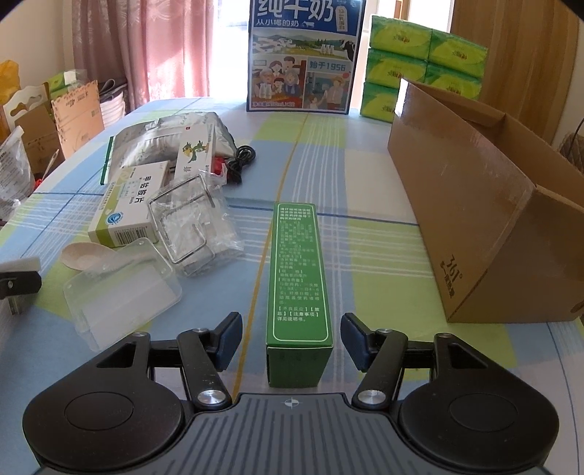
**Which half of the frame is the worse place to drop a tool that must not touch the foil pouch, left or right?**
left

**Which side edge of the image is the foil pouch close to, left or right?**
left

